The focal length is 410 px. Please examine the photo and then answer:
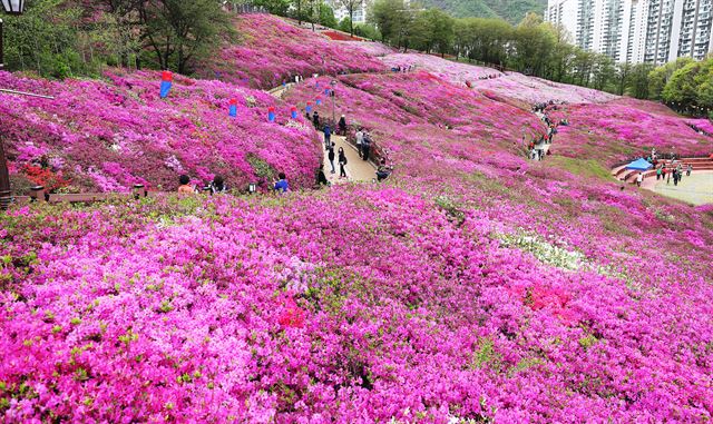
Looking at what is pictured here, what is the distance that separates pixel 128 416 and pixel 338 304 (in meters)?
4.33

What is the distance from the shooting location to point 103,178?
560 inches

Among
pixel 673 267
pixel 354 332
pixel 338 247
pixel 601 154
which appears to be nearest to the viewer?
pixel 354 332

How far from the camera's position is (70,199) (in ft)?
33.0

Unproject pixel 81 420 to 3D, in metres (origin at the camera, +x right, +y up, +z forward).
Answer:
(-3.21, -2.43, 4.83)

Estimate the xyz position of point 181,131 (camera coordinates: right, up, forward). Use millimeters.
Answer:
(-8322, 3804, 19625)

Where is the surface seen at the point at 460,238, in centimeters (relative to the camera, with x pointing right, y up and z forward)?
(348, -89, 1380)

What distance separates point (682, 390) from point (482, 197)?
11.3 metres

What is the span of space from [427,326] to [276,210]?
553 centimetres

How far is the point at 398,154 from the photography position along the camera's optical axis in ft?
84.0

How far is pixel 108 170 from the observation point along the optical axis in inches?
583

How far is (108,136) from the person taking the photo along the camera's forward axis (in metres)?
16.7

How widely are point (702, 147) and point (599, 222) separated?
54.1m

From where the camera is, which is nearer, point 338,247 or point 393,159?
point 338,247

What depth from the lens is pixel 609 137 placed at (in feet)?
198

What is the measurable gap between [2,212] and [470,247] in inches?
473

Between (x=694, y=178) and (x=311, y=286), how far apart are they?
54.5 meters

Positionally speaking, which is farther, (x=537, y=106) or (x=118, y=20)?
(x=537, y=106)

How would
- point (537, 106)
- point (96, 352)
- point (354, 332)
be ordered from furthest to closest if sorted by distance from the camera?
point (537, 106) → point (354, 332) → point (96, 352)

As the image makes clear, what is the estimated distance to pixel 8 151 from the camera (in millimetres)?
13133

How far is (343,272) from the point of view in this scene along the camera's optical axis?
9828 mm

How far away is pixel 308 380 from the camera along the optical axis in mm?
6727

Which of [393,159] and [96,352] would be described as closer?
[96,352]
